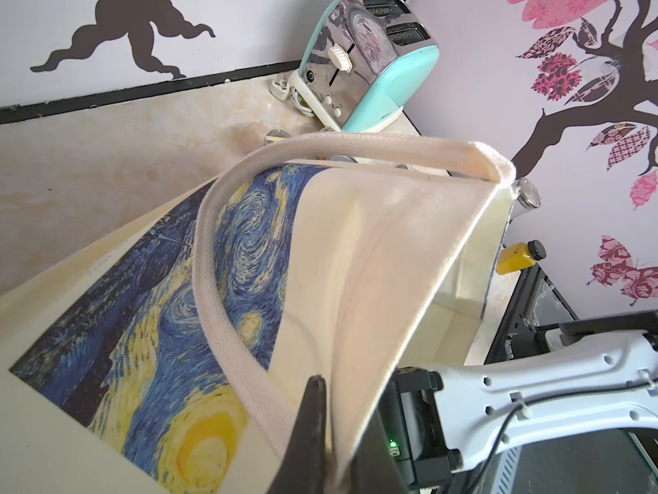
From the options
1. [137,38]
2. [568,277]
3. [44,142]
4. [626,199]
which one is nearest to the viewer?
[44,142]

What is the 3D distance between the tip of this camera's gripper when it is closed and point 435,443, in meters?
0.169

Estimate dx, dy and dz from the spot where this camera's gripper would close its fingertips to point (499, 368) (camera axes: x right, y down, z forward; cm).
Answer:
(13.8, 4.5, 13.0)

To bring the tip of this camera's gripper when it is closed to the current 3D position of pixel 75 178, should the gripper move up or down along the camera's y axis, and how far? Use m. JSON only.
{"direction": "up", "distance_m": 0.127}

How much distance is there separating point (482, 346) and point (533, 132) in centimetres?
47.6

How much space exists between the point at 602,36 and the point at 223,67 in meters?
0.718

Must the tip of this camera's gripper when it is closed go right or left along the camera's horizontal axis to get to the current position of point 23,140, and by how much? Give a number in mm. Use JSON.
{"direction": "left", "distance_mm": 366}

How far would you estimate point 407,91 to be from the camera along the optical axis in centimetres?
59.2

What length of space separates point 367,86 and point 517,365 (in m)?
0.440

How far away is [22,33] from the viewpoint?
30.5cm

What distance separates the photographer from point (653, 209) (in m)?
0.565

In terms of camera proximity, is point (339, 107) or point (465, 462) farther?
point (339, 107)

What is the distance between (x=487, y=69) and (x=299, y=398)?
30.90 inches

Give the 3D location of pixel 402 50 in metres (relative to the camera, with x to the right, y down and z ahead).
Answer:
(0.128, -0.322, 0.468)

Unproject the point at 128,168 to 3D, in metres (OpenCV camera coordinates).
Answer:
(-0.270, -0.099, 0.370)

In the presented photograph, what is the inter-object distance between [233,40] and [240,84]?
2.73 inches

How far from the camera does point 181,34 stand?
0.423 m

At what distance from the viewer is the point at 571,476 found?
0.540 metres

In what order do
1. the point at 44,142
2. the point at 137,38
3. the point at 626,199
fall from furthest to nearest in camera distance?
the point at 626,199
the point at 137,38
the point at 44,142

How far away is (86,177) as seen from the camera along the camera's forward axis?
13.51 inches

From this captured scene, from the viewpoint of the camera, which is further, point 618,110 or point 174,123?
point 618,110

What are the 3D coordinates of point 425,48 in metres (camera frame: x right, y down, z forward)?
(0.184, -0.355, 0.511)

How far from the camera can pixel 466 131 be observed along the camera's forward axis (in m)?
0.721

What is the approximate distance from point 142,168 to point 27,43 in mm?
165

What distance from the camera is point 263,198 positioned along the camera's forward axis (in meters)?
0.206

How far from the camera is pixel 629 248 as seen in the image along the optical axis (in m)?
0.620

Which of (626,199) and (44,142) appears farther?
(626,199)
